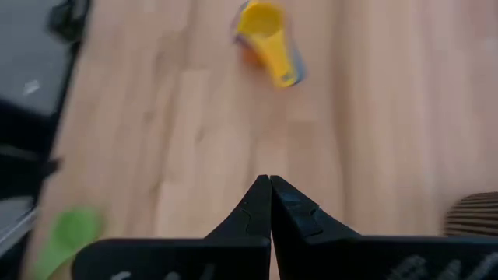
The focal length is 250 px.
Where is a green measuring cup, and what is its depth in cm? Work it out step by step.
Location: (76, 229)
Edges: (37, 260), (96, 211)
Apparent size = √((96 - 37)² + (260 - 211)²) = 77 px
Real size ≈ 10.9 cm
Depth = focal length × real size / apparent size = 250 × 10.9 / 77 = 35.4 cm
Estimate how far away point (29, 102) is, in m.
0.437
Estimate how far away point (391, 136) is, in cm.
36.2
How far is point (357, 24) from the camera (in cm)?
41.4
